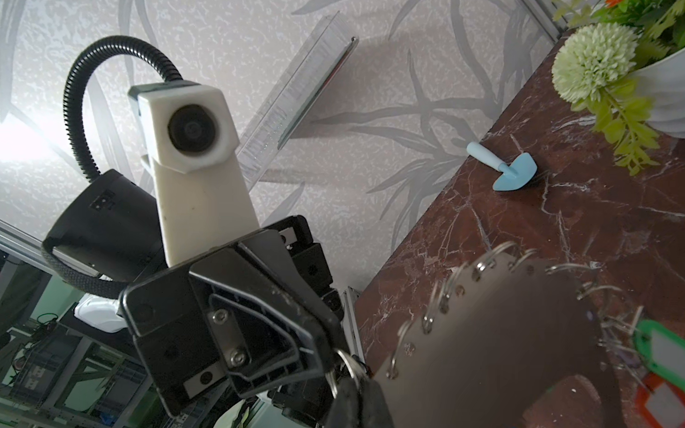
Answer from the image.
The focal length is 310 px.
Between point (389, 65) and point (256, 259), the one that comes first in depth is point (256, 259).
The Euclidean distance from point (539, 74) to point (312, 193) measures 52.7 cm.
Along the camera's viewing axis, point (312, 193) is 73.4 cm out.
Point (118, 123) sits 64.9 cm from the camera.
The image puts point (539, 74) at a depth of 60.6 cm.
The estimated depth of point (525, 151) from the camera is 51.7 cm.
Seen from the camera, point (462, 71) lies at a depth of 68.5 cm.
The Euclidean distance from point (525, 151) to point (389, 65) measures 32.6 cm.
